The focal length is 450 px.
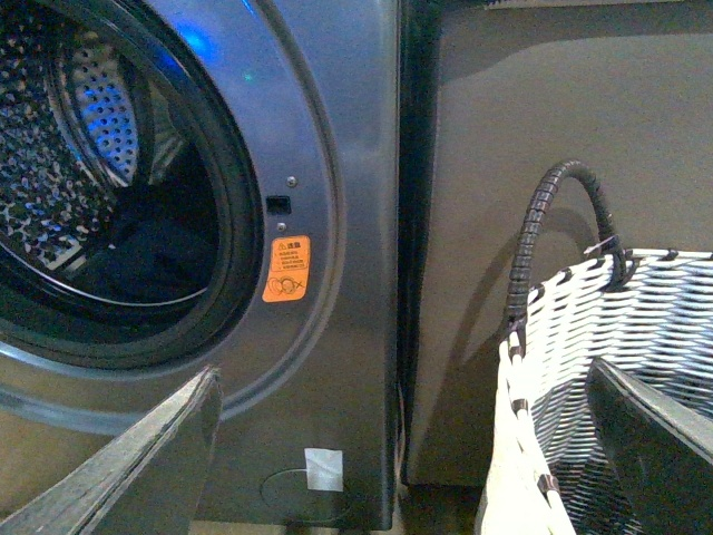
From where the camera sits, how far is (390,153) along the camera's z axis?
11.87 inches

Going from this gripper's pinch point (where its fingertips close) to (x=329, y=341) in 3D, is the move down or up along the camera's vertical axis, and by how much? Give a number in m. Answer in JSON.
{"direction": "down", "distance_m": 0.037}

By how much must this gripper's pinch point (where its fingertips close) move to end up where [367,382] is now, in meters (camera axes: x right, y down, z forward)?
(0.001, 0.077, 0.303)

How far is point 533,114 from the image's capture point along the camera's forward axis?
0.30 m

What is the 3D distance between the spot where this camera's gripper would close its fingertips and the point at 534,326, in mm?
213

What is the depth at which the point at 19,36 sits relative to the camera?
62.3cm

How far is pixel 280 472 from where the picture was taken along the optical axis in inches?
18.93

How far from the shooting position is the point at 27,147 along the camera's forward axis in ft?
2.29

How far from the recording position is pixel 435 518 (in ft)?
1.75

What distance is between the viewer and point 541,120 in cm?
29.9

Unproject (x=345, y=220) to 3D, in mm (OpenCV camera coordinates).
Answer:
(-8, -39, 326)

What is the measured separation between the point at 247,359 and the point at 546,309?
0.26 meters

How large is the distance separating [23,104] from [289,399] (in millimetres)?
644

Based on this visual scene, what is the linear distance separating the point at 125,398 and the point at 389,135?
37.8 cm

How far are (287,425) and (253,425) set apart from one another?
36 mm

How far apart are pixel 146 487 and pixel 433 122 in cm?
29.1

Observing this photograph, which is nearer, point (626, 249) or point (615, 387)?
point (615, 387)

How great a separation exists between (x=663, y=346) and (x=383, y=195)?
27.0 centimetres

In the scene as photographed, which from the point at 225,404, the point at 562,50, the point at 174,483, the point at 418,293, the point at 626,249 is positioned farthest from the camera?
the point at 225,404

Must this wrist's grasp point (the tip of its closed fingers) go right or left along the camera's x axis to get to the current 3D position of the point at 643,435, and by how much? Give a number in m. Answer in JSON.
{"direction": "right", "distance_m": 0.045}

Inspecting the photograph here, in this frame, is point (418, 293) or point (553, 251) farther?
point (418, 293)

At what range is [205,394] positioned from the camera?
0.09 metres

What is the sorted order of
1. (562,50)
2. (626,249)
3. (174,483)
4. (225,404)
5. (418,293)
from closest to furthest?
1. (174,483)
2. (562,50)
3. (626,249)
4. (418,293)
5. (225,404)

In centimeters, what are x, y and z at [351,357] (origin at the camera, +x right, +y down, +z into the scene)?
(-0.5, 7.4, 38.9)

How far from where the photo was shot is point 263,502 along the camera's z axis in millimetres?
517

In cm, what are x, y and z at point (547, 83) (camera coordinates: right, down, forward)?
(12.4, -12.4, 28.7)

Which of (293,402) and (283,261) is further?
(293,402)
